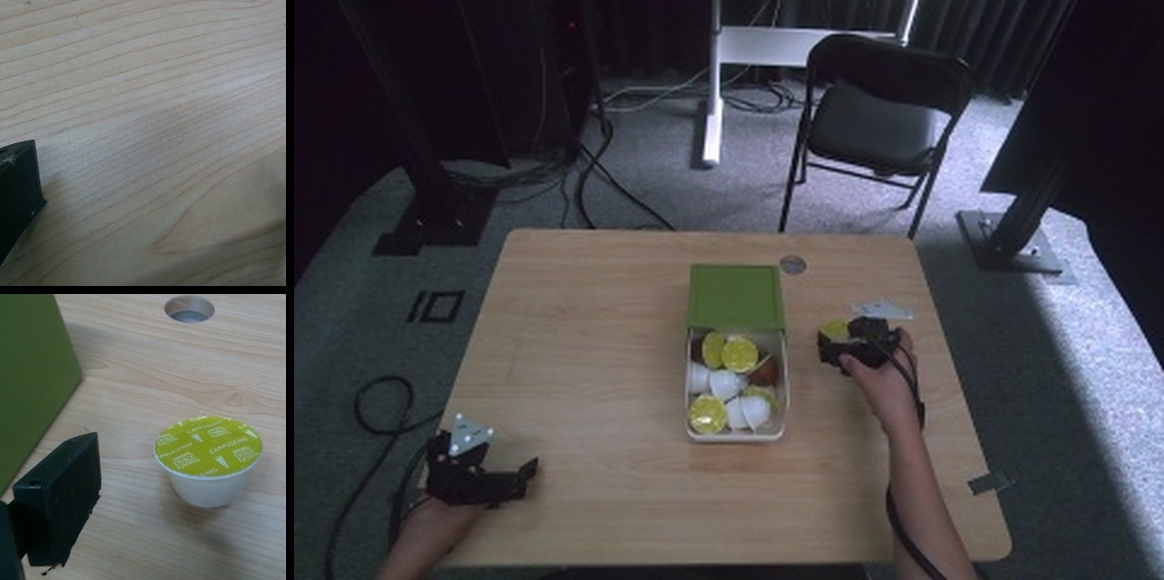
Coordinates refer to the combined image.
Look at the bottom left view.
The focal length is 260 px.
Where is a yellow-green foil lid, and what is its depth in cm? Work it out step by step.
Location: (209, 457)
Edge pixels: (155, 446), (261, 446)
Apparent size = 261 - 155 = 106 px
Physical size ≈ 5.3 cm
Depth = focal length × physical size / apparent size = 260 × 5.3 / 106 = 13.0 cm
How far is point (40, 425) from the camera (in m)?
0.16
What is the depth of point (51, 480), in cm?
6.5
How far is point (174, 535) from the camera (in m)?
0.14
